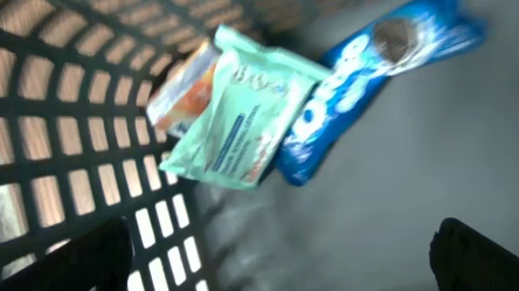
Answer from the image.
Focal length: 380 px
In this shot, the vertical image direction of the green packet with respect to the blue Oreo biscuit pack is down.
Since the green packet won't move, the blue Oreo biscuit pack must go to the left in the image to meet it.
